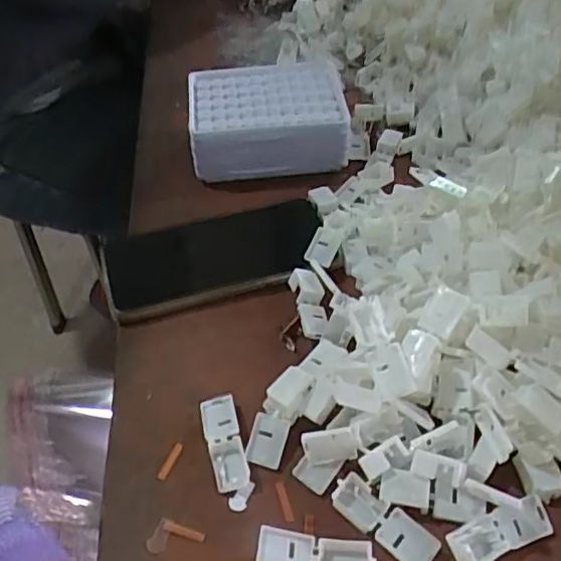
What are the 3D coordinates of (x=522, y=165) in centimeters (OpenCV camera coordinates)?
(16.9, -8.1, 41.9)

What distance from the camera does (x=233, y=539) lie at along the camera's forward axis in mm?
303

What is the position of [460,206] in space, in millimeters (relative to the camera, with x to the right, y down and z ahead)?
(123, -50, 406)

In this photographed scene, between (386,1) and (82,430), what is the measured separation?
2.239 feet

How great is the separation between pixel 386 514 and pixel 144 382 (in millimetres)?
166

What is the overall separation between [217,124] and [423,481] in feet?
1.084

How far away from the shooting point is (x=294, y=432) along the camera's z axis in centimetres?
34.0

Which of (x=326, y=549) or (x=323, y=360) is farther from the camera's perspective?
(x=323, y=360)

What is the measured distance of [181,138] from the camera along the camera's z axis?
58.2 cm

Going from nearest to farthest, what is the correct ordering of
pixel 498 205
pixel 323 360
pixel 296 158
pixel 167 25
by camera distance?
pixel 323 360 → pixel 498 205 → pixel 296 158 → pixel 167 25

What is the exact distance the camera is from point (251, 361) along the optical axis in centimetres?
38.3

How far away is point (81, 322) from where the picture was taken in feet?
4.798

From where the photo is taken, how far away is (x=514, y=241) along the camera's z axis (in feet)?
1.249

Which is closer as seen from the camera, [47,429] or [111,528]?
[111,528]

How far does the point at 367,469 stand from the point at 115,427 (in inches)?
5.81

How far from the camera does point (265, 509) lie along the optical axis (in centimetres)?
31.4

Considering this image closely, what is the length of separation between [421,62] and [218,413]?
0.468 m

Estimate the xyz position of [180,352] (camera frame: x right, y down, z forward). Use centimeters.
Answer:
(-6.6, 4.7, 39.3)

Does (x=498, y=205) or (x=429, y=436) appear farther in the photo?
(x=498, y=205)

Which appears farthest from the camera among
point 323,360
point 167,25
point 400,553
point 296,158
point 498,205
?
point 167,25

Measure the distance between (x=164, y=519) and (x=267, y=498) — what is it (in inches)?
2.15

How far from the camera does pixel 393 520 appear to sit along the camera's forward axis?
300 millimetres

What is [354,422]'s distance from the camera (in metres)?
0.322
